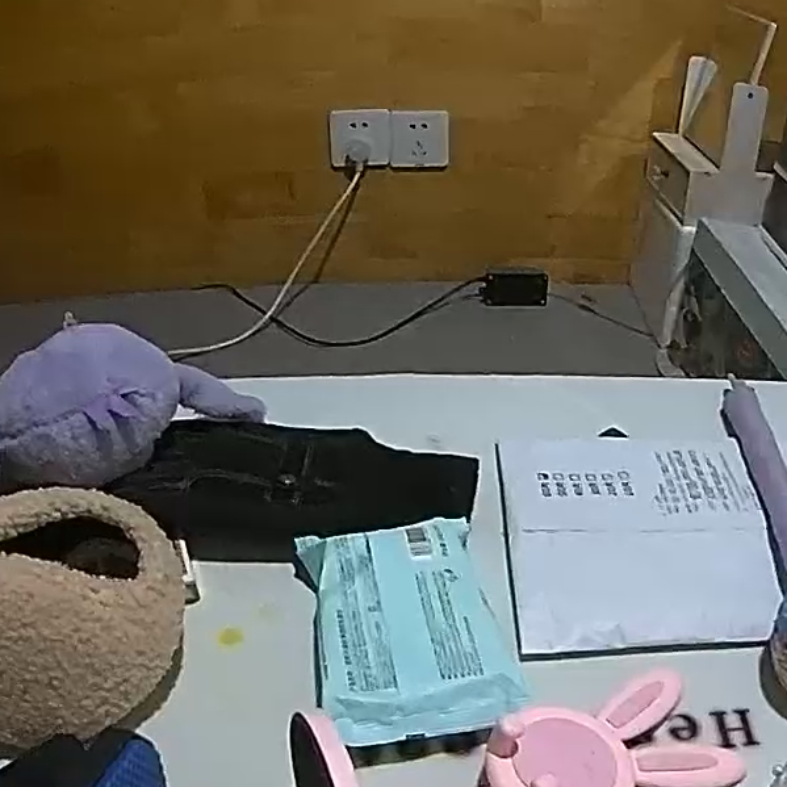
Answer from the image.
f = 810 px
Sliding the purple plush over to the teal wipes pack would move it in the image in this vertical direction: down.
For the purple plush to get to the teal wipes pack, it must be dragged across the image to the right.
